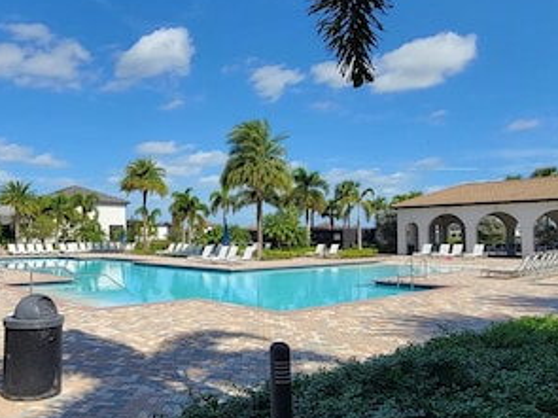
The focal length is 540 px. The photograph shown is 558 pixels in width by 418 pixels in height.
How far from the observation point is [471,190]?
36877 mm

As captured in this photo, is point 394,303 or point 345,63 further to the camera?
point 394,303

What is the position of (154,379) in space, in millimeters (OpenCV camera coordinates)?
(-1461, 1973, 6097)

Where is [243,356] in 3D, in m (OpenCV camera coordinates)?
(-0.52, 2.02, 7.36)

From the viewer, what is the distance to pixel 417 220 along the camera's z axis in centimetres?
3637

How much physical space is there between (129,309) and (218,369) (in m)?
5.32

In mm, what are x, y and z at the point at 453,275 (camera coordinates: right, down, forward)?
(6185, 2437, 20871)

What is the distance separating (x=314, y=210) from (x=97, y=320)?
3382cm

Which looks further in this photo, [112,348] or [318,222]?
[318,222]

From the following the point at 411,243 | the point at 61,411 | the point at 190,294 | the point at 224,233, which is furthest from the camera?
the point at 411,243

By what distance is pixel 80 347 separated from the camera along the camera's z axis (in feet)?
25.1

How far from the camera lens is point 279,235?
34.8 metres

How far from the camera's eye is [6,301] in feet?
40.2

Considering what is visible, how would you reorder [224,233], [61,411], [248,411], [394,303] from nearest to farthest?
[248,411] → [61,411] → [394,303] → [224,233]

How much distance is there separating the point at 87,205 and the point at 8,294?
33.4m

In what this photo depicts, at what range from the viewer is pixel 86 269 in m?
25.9

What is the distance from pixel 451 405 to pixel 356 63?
4.38m

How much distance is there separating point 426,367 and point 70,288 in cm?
1454

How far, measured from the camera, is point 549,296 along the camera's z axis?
1496cm

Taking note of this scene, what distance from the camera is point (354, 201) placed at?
44568 millimetres

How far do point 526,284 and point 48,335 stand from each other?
626 inches

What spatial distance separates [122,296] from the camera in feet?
51.5

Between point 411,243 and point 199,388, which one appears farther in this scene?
point 411,243
